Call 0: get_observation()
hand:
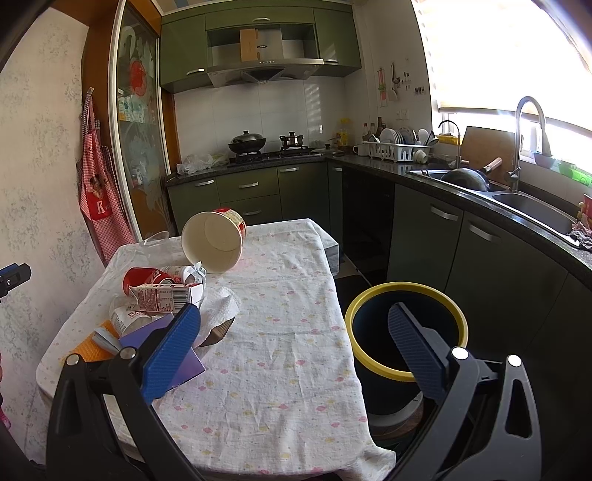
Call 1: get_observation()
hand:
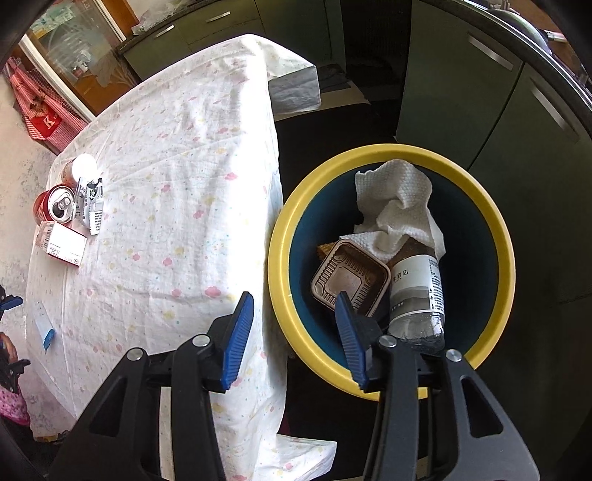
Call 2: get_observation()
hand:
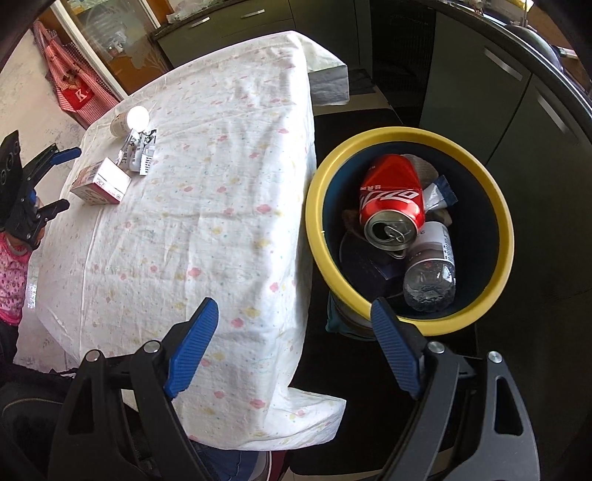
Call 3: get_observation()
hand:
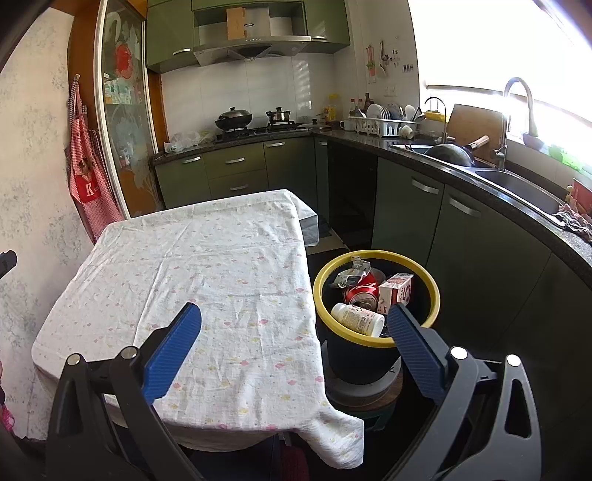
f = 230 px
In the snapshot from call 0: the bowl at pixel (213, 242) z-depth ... 18.9 in
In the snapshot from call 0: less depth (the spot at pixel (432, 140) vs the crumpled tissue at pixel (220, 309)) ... the crumpled tissue at pixel (220, 309)
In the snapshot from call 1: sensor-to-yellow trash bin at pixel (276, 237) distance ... 7.4 in
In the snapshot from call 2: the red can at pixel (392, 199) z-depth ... 7.7 in
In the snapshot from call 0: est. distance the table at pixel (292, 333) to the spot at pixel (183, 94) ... 90.5 in
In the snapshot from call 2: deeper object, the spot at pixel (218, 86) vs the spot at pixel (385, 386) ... the spot at pixel (385, 386)
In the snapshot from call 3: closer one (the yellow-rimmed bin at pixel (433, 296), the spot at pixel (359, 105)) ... the yellow-rimmed bin at pixel (433, 296)
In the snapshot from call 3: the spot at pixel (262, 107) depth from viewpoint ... 73.6 in
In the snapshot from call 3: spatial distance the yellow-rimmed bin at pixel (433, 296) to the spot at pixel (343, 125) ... 63.0 in
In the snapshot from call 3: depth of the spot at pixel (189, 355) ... 9.4 in
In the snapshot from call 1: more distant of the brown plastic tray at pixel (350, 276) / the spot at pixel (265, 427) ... the brown plastic tray at pixel (350, 276)
